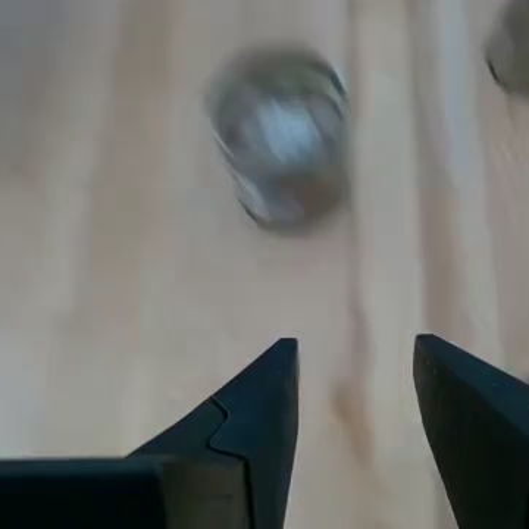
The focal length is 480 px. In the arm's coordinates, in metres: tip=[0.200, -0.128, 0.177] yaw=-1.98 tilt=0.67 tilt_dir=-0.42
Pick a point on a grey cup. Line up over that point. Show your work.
Grey cup: at (279, 135)
Spot straight below the gripper: (324, 398)
Gap right in the image ≈ -0.025 m
Gap up in the image ≈ 0.129 m
Image right, in the arm's axes = (cos(yaw), sin(yaw)) = (cos(-1.98), sin(-1.98)) = (-0.398, -0.917)
Image up, in the arm's axes = (-sin(yaw), cos(yaw)) = (0.917, -0.398)
Move = gap right × image right + gap up × image up = -0.025 × (-0.398, -0.917) + 0.129 × (0.917, -0.398) = (0.128, -0.028) m
Target = tip + move = (0.200, -0.128) + (0.128, -0.028) = (0.328, -0.156) m
Distance to move = √(0.128² + (-0.028)²) = 0.131 m
Already lined up (within 0.02 m)? 0.131 ≥ 0.02, so no
